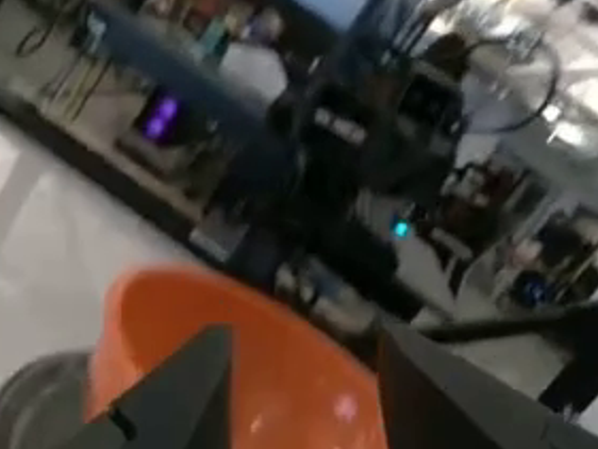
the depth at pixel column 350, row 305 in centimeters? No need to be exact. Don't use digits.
seventy centimetres
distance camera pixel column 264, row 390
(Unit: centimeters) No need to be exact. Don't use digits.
thirty-nine centimetres
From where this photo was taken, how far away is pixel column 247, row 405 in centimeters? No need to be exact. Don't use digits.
thirty-eight centimetres
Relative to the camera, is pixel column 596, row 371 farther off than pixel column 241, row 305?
yes
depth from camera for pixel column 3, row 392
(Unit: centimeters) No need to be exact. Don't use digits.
thirty-one centimetres
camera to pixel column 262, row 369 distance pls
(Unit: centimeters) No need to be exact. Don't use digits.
thirty-nine centimetres
